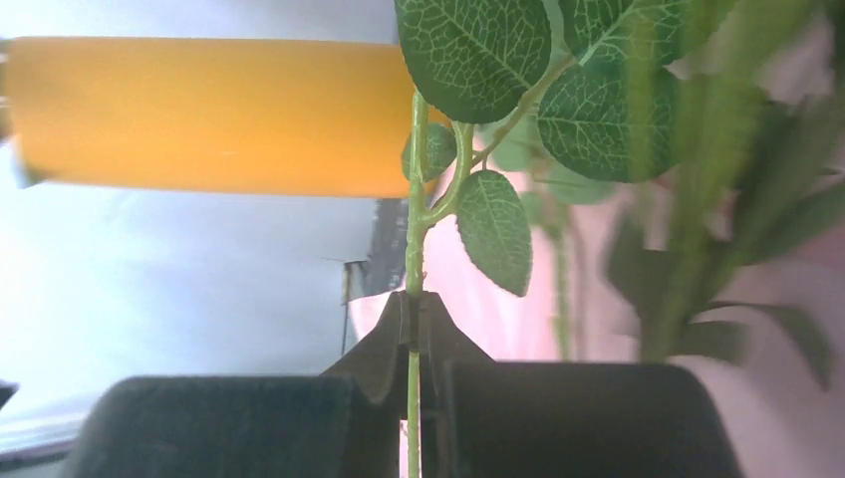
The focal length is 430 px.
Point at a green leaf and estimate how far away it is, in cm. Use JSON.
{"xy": [476, 44], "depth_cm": 10.3}
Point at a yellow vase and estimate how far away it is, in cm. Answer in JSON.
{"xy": [262, 117], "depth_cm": 27.4}
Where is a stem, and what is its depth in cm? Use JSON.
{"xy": [535, 92], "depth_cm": 11.2}
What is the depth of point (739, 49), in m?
0.105
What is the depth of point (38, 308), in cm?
60.6
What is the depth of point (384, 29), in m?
0.544
